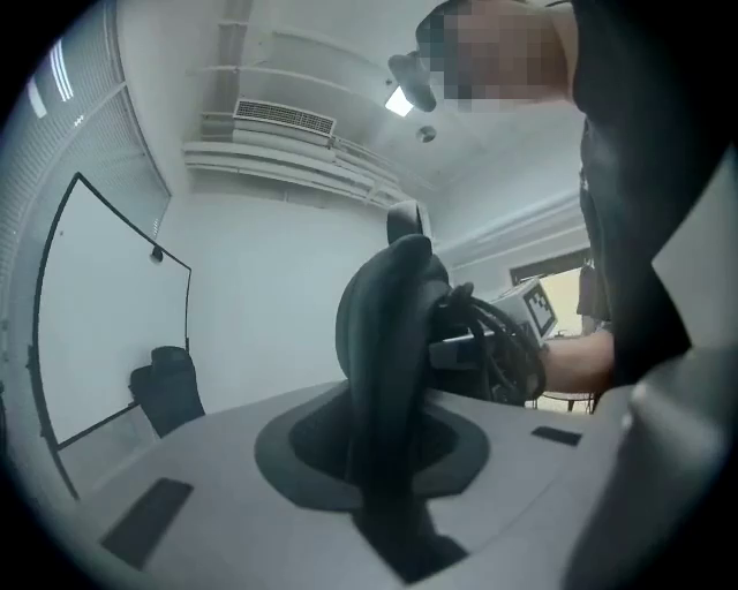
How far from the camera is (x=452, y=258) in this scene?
2051mm

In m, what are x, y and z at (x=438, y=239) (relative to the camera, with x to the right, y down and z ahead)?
(0.936, -0.751, 2.185)

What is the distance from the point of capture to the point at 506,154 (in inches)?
58.08

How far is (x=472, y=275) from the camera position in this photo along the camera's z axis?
6.855 feet

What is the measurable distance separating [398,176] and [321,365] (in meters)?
2.46

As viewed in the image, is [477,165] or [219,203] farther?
[477,165]

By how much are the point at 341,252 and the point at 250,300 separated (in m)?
1.11

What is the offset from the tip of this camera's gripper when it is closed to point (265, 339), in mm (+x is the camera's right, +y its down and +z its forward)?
(-982, 368, 1370)

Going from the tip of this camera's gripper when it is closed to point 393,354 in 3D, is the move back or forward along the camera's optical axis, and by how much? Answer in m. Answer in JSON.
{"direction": "back", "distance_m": 0.026}

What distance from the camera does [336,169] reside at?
5.090 feet

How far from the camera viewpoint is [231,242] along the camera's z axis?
4.711ft

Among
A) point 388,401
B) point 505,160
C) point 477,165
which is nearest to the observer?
point 388,401

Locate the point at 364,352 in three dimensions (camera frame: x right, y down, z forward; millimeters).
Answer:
(-2, 28, 83)

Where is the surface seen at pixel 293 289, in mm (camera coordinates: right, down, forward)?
(-768, -52, 1687)

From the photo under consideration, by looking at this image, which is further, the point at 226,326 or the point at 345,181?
the point at 345,181

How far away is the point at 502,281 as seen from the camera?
183.2cm

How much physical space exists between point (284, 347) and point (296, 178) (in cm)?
174.3

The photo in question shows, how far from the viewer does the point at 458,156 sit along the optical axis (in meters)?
1.82

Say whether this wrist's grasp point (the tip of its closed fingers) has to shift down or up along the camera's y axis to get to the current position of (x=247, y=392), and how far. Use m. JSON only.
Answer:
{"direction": "down", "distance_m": 0.856}

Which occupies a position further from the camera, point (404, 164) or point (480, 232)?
point (404, 164)

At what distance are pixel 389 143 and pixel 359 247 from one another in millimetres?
1368

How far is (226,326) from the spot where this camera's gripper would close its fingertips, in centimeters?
179.9

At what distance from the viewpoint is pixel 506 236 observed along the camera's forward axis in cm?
148.0

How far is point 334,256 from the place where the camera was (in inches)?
77.33

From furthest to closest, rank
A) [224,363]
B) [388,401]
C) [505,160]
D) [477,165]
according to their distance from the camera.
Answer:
[477,165] > [505,160] > [224,363] > [388,401]

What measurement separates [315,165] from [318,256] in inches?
37.60

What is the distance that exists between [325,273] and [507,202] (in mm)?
2277
